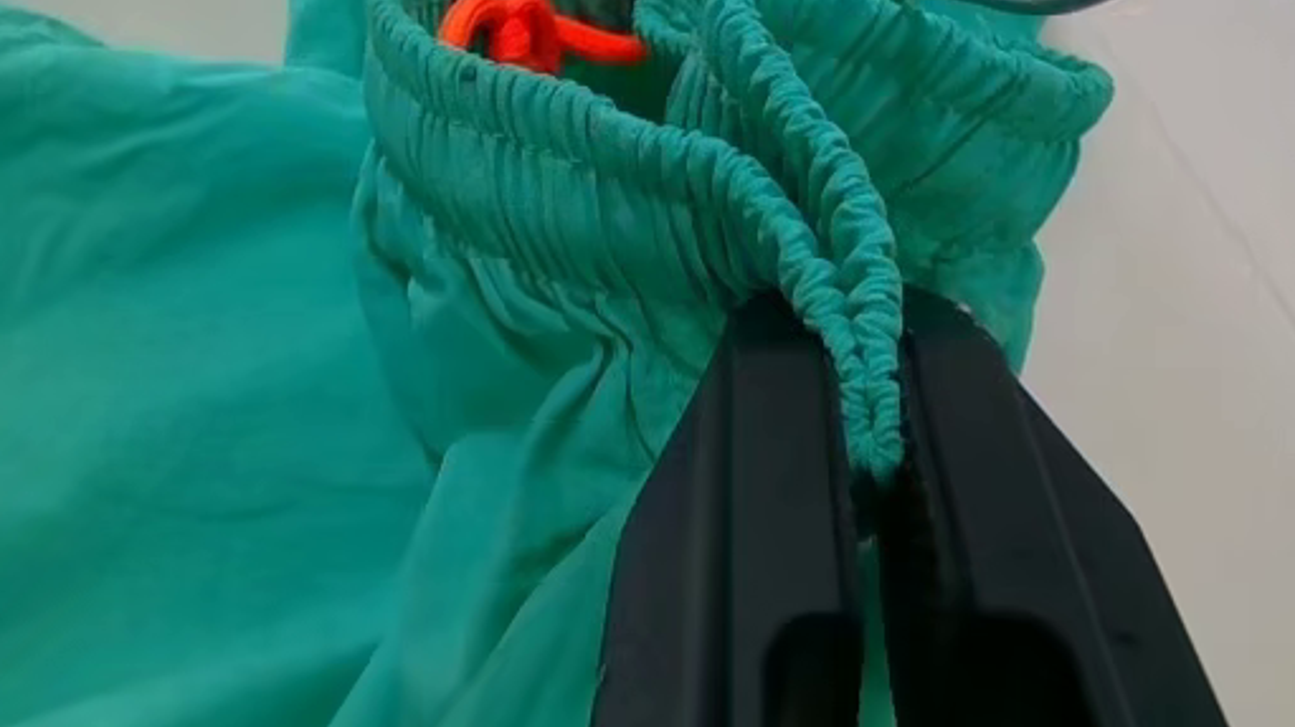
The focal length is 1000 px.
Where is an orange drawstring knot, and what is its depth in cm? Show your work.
Pixel: (515, 24)
Edges: (452, 4), (636, 62)
Span in pixels = sqrt((636 - 452)^2 + (62 - 4)^2) = 193 px
True span: about 2.6 cm
Depth = focal length * true span / span in pixels = 1000 * 2.6 / 193 = 13.5 cm
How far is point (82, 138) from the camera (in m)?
0.172
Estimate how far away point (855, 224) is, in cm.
8.1
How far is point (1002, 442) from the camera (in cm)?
6.7
